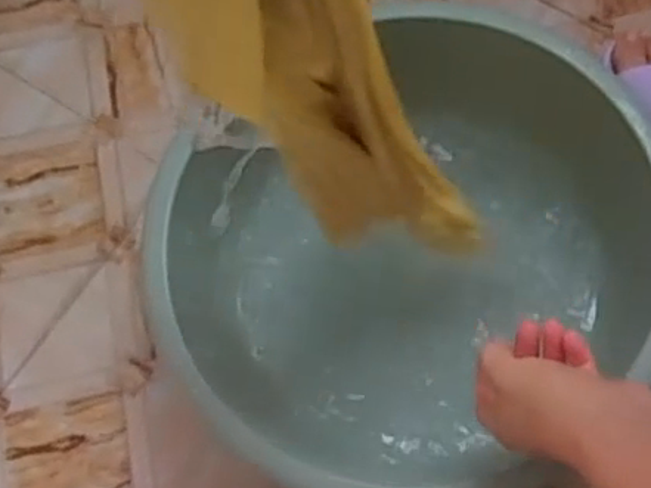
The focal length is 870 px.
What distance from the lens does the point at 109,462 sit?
25.51 inches

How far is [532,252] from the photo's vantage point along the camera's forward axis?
2.090 feet

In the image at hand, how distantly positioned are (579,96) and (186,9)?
0.395m

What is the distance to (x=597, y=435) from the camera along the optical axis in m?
0.378

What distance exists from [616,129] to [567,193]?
0.061 metres

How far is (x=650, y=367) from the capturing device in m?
0.513

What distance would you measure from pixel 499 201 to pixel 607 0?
0.723ft

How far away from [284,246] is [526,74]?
0.714 feet

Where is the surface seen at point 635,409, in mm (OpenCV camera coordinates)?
(143, 76, 386)

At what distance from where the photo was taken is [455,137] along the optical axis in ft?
2.123

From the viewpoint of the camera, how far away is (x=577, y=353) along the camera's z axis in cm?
48.2

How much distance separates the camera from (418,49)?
2.018 feet

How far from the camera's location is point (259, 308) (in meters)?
0.641

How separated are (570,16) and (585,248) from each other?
0.220m

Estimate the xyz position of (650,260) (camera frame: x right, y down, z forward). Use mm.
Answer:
(241, 12, 622)

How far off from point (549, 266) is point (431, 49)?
0.594 ft

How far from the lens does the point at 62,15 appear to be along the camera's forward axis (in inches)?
30.73

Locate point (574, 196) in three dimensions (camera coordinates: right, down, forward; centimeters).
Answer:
(18.7, -3.5, 63.3)
